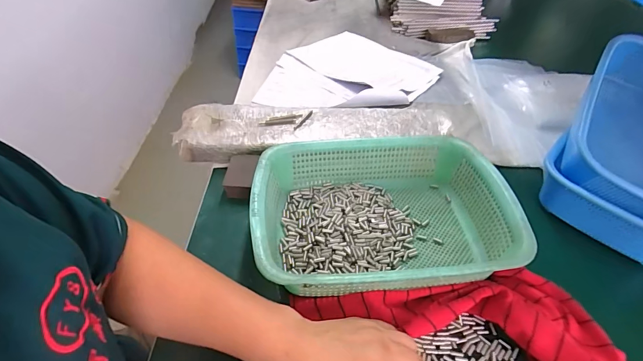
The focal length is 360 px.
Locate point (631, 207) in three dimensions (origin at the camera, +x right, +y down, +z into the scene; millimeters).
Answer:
(381, 33, 446)

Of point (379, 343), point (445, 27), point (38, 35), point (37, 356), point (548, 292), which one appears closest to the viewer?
point (37, 356)

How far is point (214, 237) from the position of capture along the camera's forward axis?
0.46 m

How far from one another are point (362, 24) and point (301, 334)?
34.79 inches

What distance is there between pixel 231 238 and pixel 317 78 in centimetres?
43.4

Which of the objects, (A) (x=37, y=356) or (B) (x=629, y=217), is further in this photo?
(B) (x=629, y=217)

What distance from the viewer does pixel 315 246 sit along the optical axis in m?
0.43

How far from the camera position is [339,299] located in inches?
15.46

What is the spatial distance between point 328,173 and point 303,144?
59mm

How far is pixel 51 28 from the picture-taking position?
4.841 feet

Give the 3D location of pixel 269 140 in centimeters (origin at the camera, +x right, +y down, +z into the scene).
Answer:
(-7.9, -6.2, 55.4)

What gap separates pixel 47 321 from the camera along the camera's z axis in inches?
7.56

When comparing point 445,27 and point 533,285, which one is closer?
point 533,285

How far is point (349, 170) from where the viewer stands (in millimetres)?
524

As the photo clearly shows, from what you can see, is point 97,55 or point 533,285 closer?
point 533,285

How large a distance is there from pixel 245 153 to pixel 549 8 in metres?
1.66

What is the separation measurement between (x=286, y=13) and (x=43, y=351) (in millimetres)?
1002

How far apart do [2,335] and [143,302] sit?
15.7cm

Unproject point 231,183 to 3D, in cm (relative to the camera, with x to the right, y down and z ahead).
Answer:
(-12.5, 0.4, 50.1)

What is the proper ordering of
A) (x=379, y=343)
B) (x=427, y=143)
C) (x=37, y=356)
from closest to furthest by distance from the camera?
(x=37, y=356) < (x=379, y=343) < (x=427, y=143)

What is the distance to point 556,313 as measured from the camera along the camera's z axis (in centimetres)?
39.2

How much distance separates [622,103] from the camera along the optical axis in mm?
592

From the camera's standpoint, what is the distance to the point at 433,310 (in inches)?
14.84
